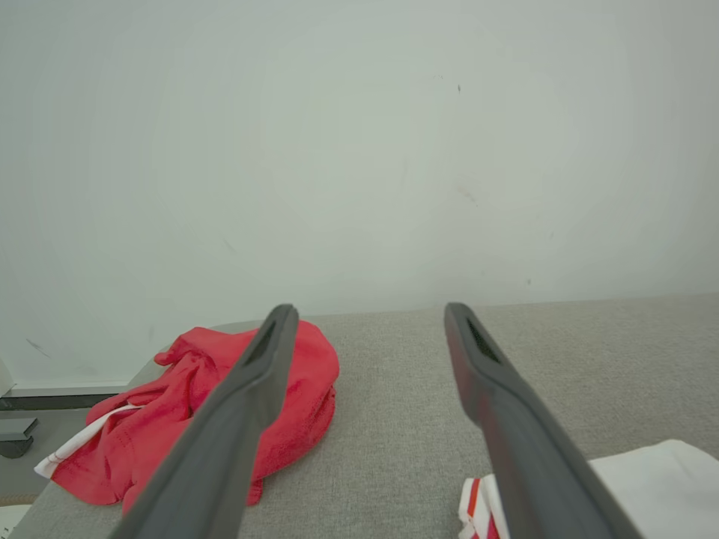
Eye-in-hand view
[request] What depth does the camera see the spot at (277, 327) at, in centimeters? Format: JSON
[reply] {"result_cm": 9.5}
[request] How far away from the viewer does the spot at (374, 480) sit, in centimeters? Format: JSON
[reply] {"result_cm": 23.1}
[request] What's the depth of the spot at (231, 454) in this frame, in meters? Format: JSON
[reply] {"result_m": 0.065}
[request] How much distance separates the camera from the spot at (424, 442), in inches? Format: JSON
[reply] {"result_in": 9.9}
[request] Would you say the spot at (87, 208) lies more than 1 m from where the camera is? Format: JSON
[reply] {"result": false}
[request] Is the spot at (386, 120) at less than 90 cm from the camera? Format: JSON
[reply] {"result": true}
